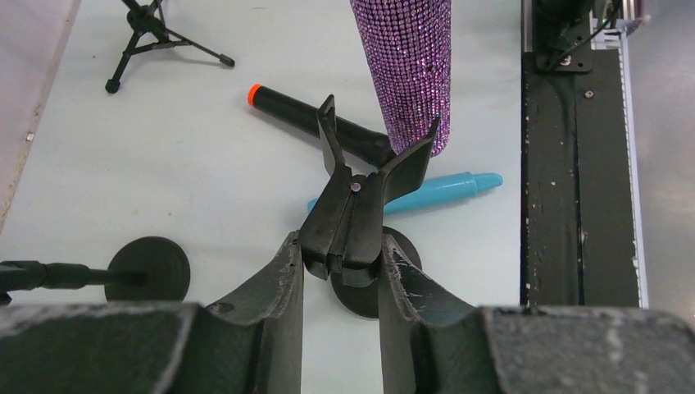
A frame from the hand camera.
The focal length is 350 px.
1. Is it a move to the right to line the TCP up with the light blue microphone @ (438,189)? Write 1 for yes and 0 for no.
1
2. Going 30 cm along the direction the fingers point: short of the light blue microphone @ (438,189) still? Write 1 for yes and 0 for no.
0
